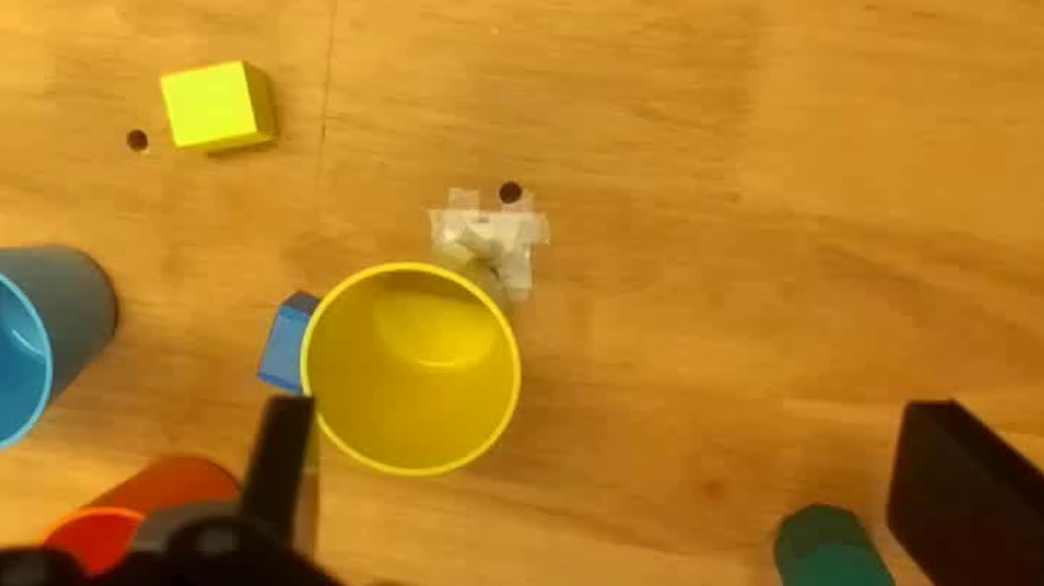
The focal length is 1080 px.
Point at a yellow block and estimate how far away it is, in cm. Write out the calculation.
Pixel: (214, 107)
Endpoints: (167, 118), (274, 99)
Span in pixels = sqrt((274 - 167)^2 + (118 - 99)^2) = 109 px
Physical span ≈ 4.3 cm
Distance = focal length * physical span / span in pixels = 1080 * 4.3 / 109 = 42.6 cm
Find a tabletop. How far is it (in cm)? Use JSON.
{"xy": [999, 71], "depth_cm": 39.5}
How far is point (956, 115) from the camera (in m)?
0.401
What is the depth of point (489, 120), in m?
0.432
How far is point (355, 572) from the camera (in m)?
0.490
